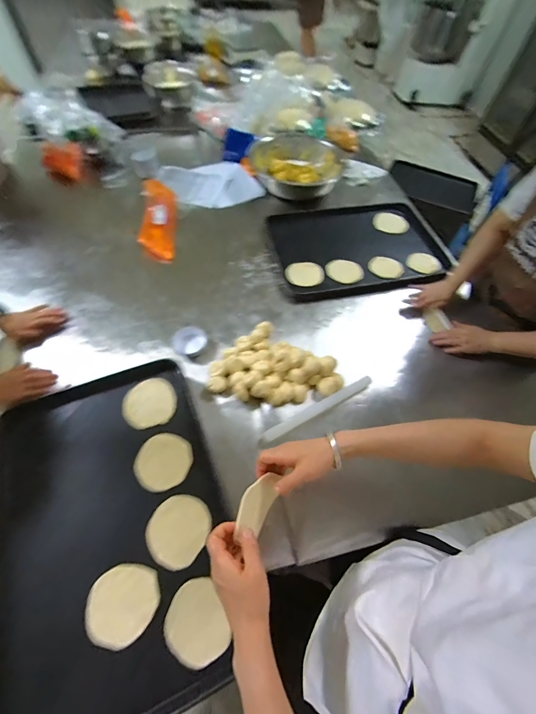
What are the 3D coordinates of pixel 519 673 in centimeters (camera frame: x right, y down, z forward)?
(15.8, 19.9, 19.0)

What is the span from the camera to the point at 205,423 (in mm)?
735

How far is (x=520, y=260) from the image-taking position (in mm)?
753

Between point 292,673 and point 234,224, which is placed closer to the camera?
point 292,673

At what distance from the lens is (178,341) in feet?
2.725

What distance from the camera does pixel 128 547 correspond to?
62.2 centimetres

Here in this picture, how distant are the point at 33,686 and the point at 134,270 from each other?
920 millimetres

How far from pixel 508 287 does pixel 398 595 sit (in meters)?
0.788

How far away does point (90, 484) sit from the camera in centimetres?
65.7

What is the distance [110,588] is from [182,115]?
1.873 metres

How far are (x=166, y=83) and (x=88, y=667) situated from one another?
1.994 m

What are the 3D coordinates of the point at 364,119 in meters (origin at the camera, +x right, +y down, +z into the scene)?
(0.477, -1.177, 1.501)

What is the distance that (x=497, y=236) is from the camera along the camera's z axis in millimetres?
823

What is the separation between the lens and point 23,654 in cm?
47.0

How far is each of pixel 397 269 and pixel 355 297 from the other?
24.2 cm

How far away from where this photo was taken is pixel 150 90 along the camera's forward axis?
1456 millimetres

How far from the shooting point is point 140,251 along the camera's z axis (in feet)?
3.250

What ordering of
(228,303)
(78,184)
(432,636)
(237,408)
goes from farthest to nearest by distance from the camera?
(78,184) → (228,303) → (237,408) → (432,636)

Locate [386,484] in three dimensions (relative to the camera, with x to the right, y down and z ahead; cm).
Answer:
(33.1, 35.5, 84.2)

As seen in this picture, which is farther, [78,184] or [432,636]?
[78,184]

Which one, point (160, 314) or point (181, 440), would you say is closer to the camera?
point (181, 440)

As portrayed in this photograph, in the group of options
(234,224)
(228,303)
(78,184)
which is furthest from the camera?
(78,184)

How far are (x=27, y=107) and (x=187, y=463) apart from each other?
1.578m
